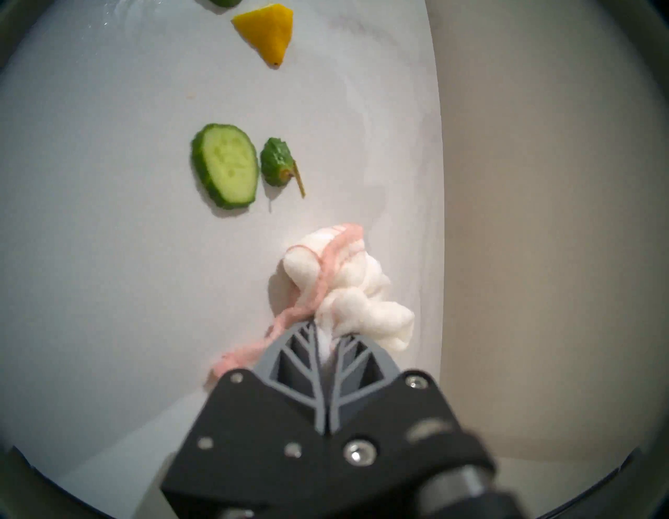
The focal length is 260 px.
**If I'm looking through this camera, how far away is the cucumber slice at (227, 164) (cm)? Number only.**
8.8

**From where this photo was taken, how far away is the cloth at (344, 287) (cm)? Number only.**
11.0

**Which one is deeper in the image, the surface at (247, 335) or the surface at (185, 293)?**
surface at (247, 335)

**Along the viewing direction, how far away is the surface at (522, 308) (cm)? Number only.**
75.2

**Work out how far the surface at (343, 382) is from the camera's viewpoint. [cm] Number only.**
7.4

